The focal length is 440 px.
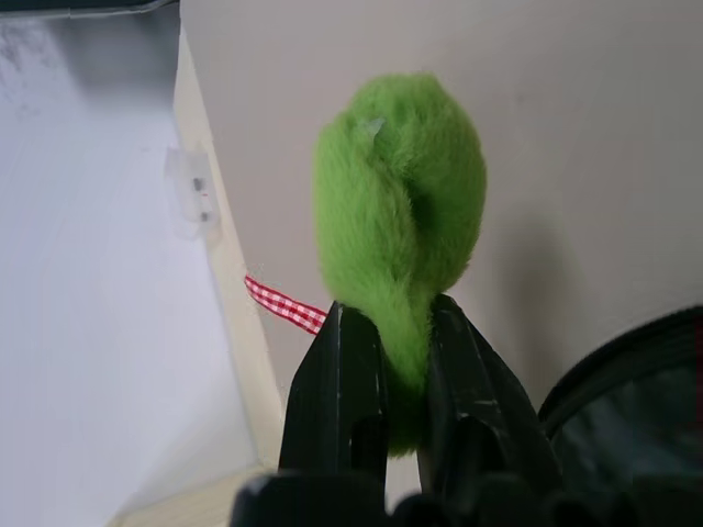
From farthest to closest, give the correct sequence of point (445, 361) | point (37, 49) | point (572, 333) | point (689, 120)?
point (37, 49), point (572, 333), point (689, 120), point (445, 361)

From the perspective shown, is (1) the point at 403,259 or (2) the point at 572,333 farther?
(2) the point at 572,333

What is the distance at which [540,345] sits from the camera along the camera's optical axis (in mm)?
135

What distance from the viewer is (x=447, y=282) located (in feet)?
0.266

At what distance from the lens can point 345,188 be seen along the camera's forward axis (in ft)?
0.238

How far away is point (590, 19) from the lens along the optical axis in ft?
0.356

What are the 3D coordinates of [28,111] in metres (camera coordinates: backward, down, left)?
(-0.640, -0.231, 0.484)

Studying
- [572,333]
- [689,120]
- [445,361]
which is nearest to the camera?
[445,361]

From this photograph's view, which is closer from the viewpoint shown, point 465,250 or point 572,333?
point 465,250

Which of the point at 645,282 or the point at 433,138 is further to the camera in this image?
the point at 645,282

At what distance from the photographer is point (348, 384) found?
6.3 cm

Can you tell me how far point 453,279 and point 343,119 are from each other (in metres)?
0.036

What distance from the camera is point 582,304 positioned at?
12.3 cm

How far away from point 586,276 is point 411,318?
2.95 inches

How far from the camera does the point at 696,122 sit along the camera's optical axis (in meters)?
0.094

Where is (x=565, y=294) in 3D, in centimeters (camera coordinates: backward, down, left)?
(-12.7, 0.9, -6.3)

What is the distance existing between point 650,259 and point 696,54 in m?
0.046

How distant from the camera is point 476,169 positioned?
0.264 feet

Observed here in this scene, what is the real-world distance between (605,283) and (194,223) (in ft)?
1.956

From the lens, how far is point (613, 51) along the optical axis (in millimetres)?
106

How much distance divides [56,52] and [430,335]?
0.857 meters

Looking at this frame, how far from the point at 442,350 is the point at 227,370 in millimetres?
596

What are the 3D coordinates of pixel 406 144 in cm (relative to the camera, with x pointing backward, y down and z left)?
(-7.3, -2.0, -0.9)
